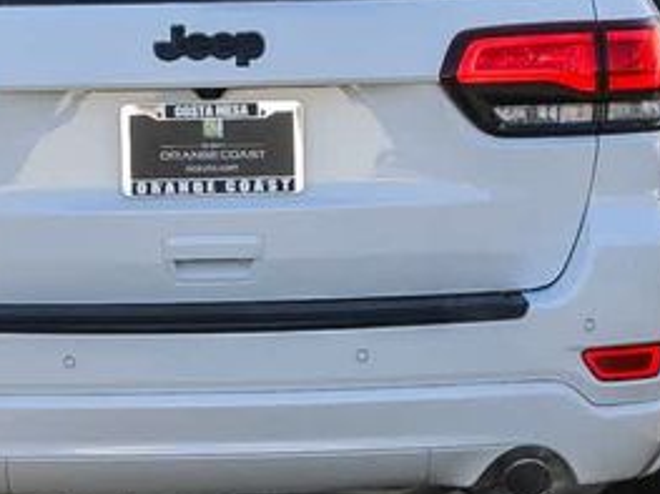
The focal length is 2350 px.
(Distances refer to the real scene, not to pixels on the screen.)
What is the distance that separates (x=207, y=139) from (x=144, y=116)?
0.38 feet

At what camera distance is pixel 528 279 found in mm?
4193

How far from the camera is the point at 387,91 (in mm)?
4134

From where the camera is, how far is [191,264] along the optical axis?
4.10 metres

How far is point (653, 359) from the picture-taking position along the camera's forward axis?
4.25 metres

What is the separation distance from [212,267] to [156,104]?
0.99ft

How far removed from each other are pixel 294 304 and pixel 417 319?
22 cm

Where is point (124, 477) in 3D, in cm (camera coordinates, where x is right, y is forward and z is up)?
(-36, 414, -41)

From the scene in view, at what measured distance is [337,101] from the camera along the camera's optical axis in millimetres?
4125

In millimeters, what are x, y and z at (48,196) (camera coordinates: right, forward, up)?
(-492, 4085, 87)

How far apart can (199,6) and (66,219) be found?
1.45 feet

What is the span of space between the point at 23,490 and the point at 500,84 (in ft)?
3.64

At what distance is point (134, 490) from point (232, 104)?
71cm

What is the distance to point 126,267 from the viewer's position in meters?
4.08

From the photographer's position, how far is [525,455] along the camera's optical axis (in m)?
4.20

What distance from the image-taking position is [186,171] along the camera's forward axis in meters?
4.10

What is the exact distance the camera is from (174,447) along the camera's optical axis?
13.4ft

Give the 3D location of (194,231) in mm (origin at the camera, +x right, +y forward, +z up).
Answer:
(-236, 4085, 26)
